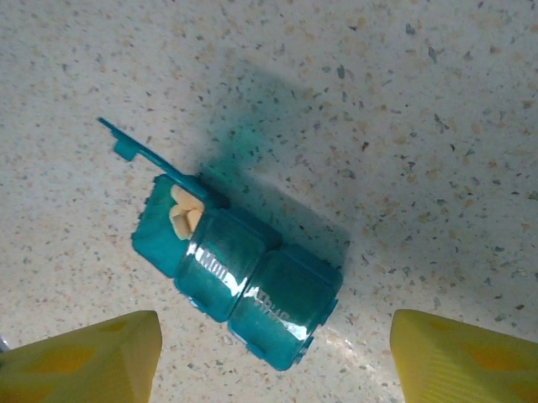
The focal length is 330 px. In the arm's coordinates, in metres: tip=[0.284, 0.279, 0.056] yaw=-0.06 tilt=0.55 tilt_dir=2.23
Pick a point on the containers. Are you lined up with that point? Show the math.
Containers: pixel (239, 269)
Going straight down, the gripper lands at: (298, 302)
Gap right in the picture ~ -0.023 m
Gap up in the picture ~ 0.010 m
Picture right, in the arm's axes = (cos(yaw), sin(yaw)) = (cos(-0.06), sin(-0.06)) = (0.998, -0.060)
Picture up, in the arm's axes = (-sin(yaw), cos(yaw)) = (0.060, 0.998)
Move = gap right * picture right + gap up * picture up = -0.023 * (0.998, -0.060) + 0.010 * (0.060, 0.998) = (-0.022, 0.011) m
New position = tip + move = (0.284, 0.279) + (-0.022, 0.011) = (0.262, 0.290) m
Length of the move = sqrt((-0.022)**2 + 0.011**2) = 0.025 m
Lined up (within 0.02 m)? 0.025 >= 0.02, so no
